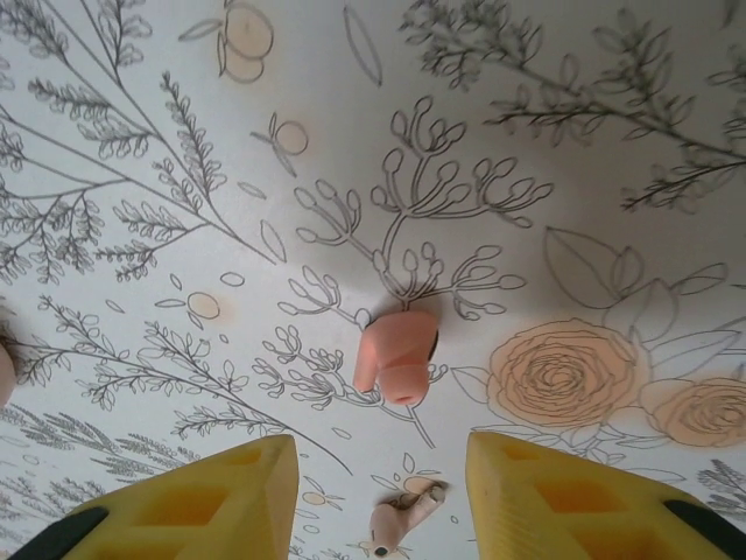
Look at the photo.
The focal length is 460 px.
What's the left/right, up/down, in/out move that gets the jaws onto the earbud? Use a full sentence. To bring the fingertips to the earbud, the gripper must move 0.4 centimeters to the right, 1.1 centimeters up and 2.1 centimeters forward.
